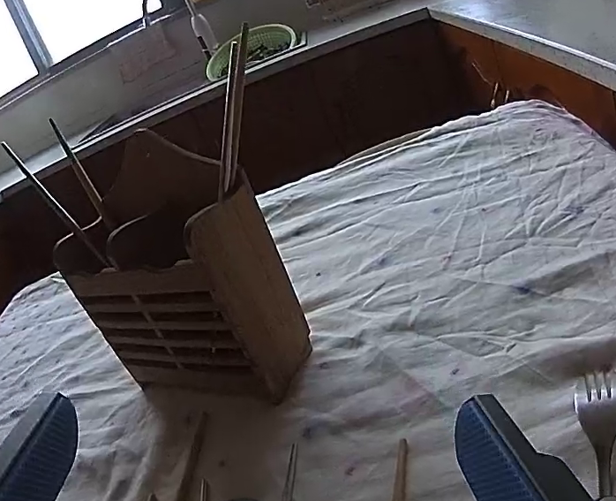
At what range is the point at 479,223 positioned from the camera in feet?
1.45

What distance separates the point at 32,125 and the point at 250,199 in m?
2.10

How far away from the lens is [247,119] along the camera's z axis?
4.824 ft

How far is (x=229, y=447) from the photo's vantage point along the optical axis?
0.33m

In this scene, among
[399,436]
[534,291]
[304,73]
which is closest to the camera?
[399,436]

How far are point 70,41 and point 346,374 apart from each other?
2.23 metres

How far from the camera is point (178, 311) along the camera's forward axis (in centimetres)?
33.7

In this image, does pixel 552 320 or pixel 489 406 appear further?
pixel 552 320

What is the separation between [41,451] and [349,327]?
1.019 feet

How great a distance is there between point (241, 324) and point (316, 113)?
3.971 ft

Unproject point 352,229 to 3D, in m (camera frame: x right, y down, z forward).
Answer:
(0.043, -0.020, 0.525)

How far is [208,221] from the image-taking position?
12.12 inches

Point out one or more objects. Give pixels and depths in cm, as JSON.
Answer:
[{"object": "wooden utensil holder", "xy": [193, 292], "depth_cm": 32.1}]

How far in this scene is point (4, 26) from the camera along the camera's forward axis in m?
1.99

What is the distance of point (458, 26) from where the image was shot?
110.2 cm

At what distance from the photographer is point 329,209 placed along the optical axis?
0.57m

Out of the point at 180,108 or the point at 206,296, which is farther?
the point at 180,108

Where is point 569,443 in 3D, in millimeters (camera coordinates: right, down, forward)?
(132, 95, 238)
